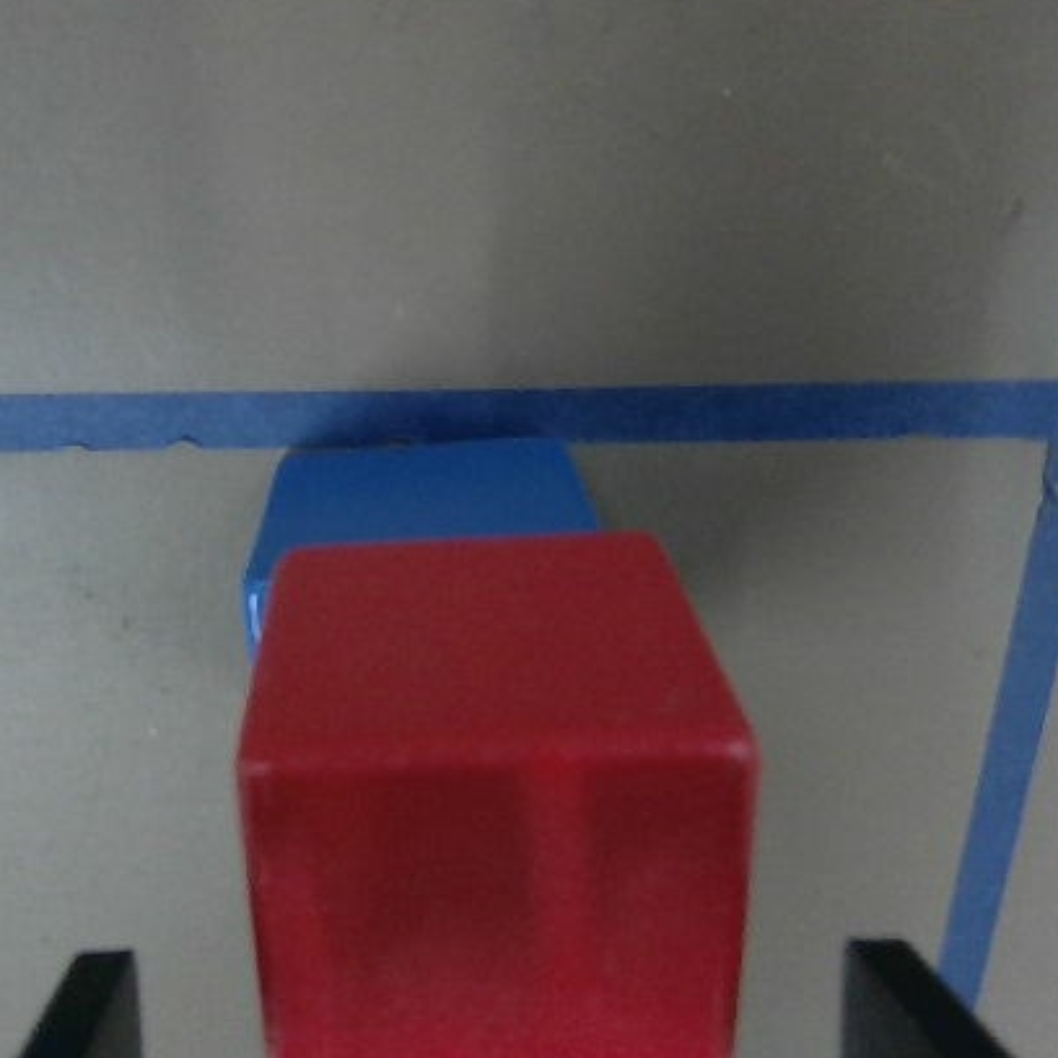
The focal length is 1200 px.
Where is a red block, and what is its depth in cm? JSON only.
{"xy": [501, 755], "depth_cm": 11.5}
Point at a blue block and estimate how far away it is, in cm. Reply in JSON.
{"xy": [501, 488], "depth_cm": 18.0}
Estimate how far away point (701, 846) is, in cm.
11.6
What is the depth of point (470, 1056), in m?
0.13
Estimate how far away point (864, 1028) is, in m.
0.14
